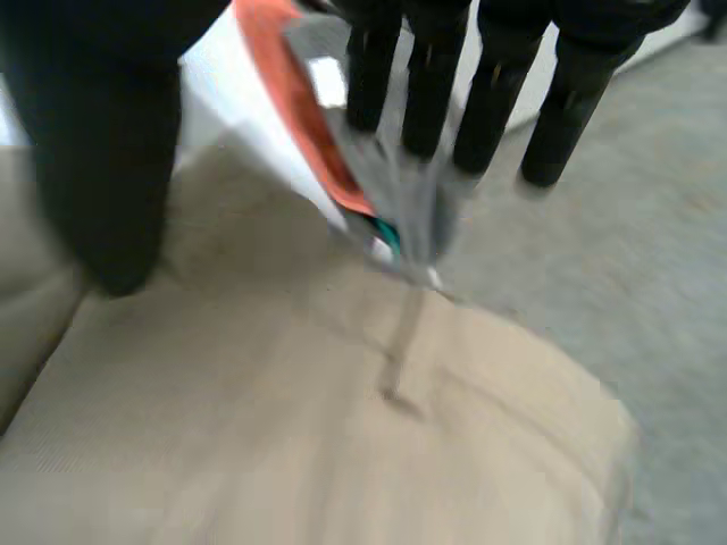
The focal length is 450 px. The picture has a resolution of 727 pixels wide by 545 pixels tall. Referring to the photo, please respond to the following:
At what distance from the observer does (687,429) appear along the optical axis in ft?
1.741

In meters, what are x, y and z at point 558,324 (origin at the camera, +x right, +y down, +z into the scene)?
(0.298, 0.083, 0.669)

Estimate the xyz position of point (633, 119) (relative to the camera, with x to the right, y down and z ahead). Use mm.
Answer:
(469, -256, 760)

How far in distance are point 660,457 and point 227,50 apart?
2.164 feet

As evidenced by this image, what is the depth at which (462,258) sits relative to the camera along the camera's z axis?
2.668ft

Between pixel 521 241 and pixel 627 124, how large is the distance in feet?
0.892

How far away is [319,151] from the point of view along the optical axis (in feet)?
1.594

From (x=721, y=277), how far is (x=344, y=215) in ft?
1.668

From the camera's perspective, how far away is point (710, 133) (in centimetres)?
68.0

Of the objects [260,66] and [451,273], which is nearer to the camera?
[260,66]

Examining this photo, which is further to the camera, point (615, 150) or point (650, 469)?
point (615, 150)

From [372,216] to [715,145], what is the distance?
1.855 feet

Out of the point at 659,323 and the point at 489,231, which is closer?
the point at 659,323

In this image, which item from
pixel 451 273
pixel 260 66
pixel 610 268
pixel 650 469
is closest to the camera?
pixel 260 66

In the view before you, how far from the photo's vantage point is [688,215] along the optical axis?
641 mm

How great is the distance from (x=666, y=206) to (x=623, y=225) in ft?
0.207

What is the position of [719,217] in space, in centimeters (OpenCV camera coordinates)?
(50.3, -7.2, 61.9)

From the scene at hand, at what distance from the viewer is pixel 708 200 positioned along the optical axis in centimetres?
63.6

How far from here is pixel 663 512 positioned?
507 millimetres

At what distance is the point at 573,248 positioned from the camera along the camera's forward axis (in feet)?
2.334

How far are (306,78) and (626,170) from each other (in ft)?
1.818

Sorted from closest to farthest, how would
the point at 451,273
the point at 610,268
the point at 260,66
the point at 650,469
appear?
1. the point at 260,66
2. the point at 650,469
3. the point at 610,268
4. the point at 451,273

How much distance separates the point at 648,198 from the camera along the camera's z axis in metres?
0.684
